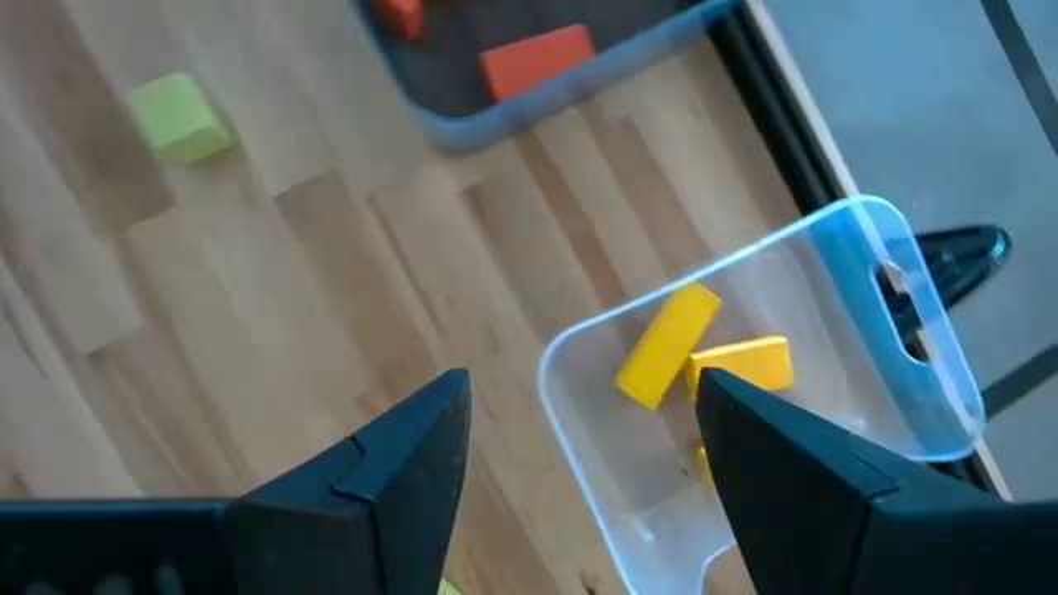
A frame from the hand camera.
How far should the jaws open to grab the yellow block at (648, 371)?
That'd be about 28 mm.
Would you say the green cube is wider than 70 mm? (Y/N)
N
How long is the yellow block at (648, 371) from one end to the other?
Around 76 mm long.
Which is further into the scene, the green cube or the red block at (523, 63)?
The red block.
